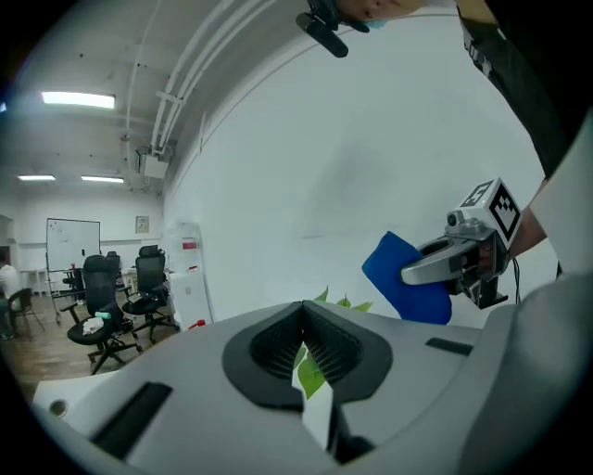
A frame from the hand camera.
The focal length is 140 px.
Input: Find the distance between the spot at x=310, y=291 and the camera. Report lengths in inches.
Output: About 19.0 in from the camera.
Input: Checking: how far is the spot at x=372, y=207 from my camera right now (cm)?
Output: That's 36.6 cm.
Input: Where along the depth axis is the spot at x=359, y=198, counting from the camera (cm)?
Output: 38.5 cm or so.
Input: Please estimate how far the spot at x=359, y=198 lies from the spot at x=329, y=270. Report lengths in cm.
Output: They're about 24.5 cm apart.
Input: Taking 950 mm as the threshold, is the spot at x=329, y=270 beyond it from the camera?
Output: No.
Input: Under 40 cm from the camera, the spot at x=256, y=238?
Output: No.
